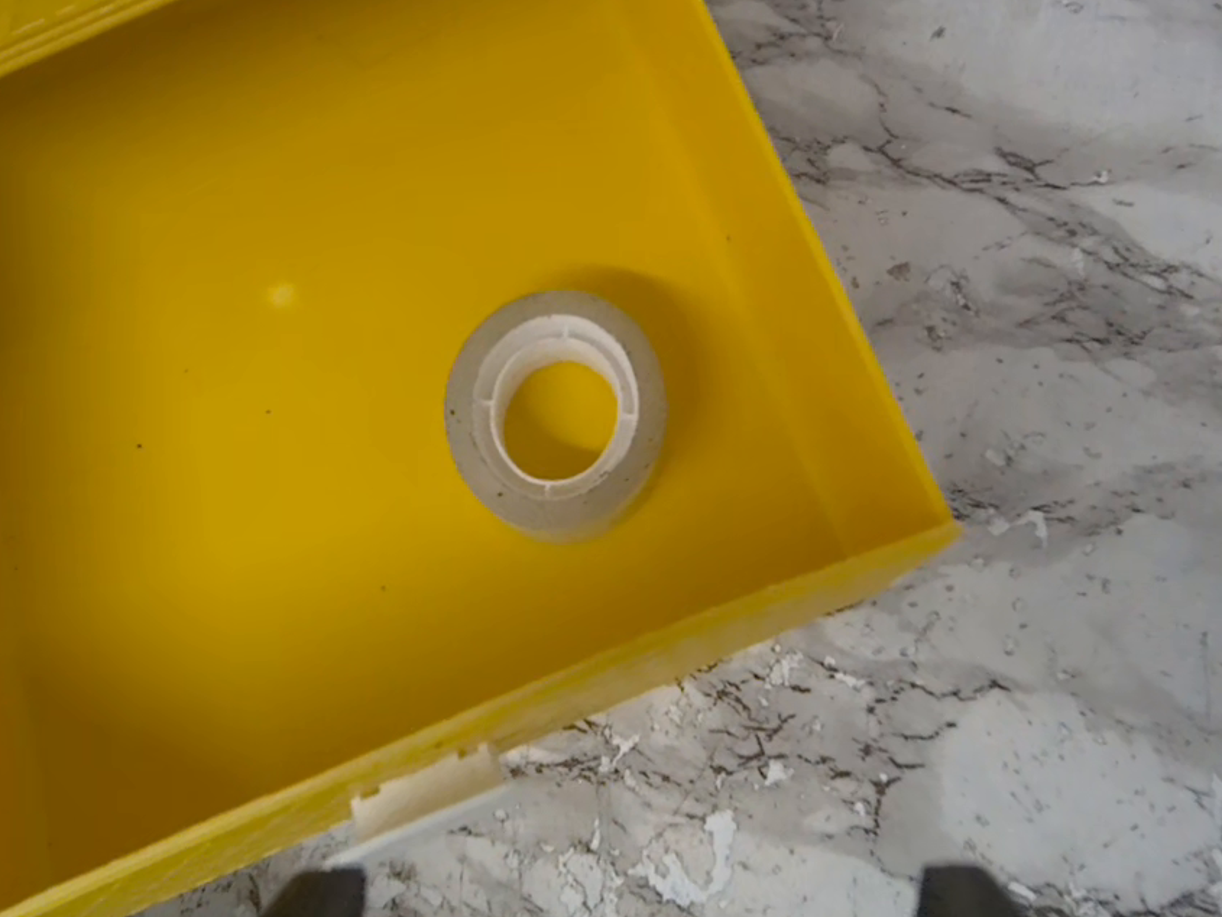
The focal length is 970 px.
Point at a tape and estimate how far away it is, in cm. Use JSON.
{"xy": [569, 329], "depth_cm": 20.3}
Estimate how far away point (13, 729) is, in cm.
20.1
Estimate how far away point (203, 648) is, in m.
0.205
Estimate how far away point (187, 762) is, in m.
0.199
